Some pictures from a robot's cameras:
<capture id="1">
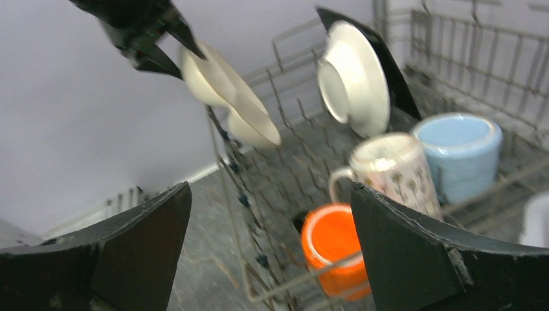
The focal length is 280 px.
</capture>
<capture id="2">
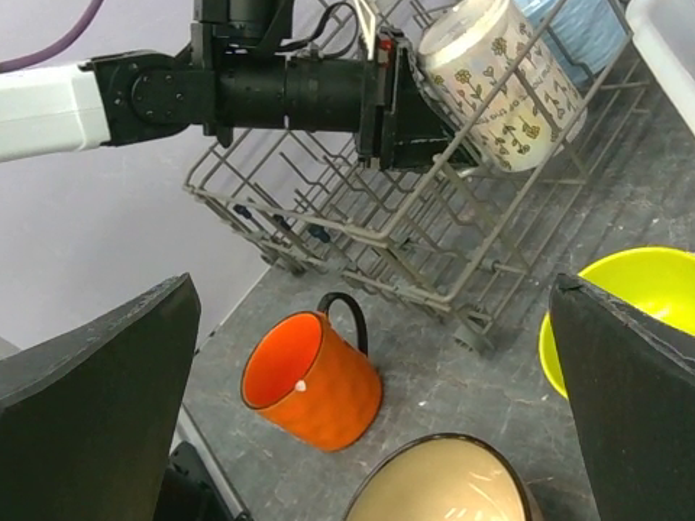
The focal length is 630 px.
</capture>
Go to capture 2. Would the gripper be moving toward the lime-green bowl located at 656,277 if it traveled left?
no
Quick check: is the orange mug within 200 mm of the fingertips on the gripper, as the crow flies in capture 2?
no
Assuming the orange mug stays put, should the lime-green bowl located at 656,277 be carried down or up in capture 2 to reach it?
down
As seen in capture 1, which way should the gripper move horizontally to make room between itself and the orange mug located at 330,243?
left
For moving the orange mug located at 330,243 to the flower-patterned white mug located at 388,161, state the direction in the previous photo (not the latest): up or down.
up
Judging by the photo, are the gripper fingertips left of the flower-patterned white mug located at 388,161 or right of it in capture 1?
left
